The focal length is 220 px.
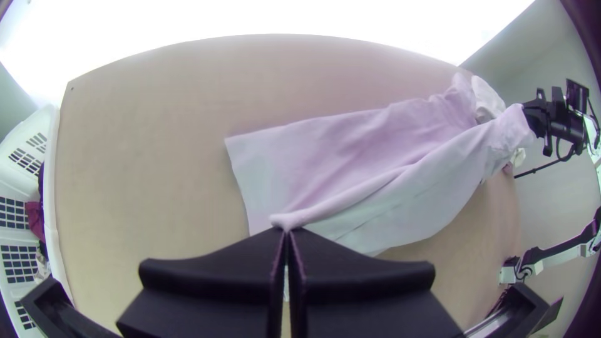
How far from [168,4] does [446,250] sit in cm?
80.2

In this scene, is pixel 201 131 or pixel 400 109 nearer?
pixel 201 131

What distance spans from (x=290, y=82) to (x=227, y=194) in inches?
7.24

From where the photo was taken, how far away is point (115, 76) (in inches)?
9.46

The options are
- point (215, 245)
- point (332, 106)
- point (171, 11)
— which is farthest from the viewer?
point (171, 11)

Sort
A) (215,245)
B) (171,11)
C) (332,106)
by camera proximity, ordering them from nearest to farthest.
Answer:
(215,245)
(332,106)
(171,11)

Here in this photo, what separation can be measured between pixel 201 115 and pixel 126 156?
11.3cm

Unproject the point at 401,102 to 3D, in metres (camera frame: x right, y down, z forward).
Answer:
(0.209, -0.128, 0.334)

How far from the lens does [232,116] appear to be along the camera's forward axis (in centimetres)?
26.6

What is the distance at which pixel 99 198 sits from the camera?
19.9 cm

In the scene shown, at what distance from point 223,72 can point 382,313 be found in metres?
0.320

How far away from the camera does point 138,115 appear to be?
0.776ft

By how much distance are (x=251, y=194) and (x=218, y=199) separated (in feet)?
0.127

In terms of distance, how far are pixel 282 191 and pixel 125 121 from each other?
0.234m

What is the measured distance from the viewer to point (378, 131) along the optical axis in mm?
288

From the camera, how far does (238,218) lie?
0.236 m

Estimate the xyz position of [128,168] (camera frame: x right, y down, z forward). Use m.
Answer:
(-0.196, -0.007, 0.218)

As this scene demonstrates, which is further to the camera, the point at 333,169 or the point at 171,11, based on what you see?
the point at 171,11

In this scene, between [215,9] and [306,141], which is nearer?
[306,141]

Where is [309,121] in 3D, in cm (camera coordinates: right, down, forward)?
(3.2, -6.9, 27.7)

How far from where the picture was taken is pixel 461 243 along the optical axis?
304mm

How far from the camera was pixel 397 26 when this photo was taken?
0.522 meters

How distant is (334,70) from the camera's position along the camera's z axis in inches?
12.86
